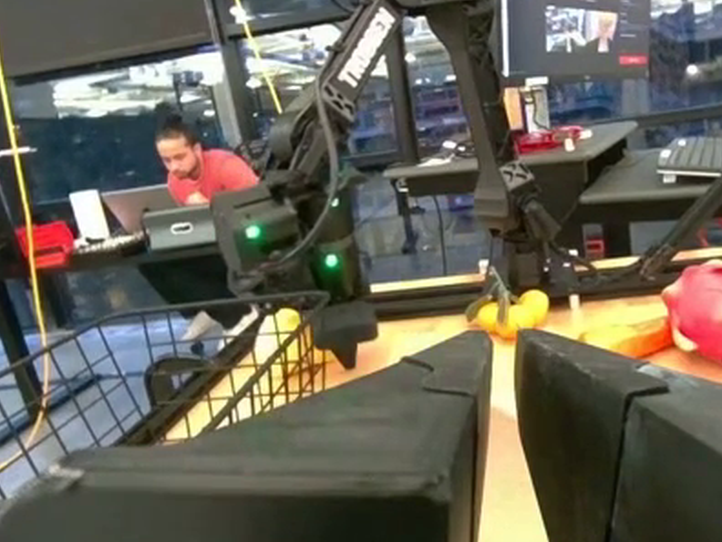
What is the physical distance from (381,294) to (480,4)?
0.440 meters

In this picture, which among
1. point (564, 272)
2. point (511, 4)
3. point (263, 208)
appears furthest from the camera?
point (511, 4)

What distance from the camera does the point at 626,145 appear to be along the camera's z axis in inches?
56.40

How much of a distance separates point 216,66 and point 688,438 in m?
3.625

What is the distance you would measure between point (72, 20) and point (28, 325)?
1695 millimetres

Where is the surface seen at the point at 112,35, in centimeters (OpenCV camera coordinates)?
(-131.5, -126.3, 334.3)

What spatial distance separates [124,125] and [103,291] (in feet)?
3.163

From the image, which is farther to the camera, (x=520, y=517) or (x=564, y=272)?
(x=564, y=272)

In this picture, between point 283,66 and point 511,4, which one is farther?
point 283,66

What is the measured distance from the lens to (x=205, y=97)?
135.60 inches

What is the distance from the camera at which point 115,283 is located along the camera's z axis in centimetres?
363.7

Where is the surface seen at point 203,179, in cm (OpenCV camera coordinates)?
(-73.5, -43.6, 293.6)

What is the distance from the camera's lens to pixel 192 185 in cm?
290.9

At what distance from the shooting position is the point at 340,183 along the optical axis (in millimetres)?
591

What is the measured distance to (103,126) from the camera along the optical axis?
3587 mm

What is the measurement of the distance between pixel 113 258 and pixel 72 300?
1.344 m

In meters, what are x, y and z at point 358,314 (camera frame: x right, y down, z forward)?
(-0.001, 0.046, 0.630)

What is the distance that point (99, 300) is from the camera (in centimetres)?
370.5

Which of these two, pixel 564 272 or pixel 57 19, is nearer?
pixel 564 272

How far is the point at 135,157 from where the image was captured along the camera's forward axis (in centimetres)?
360.3

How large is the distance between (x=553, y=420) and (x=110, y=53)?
375.1cm

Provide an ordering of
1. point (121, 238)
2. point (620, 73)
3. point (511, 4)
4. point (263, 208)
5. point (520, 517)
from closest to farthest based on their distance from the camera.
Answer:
point (520, 517) < point (263, 208) < point (511, 4) < point (620, 73) < point (121, 238)

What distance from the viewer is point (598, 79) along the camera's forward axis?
1.225 metres
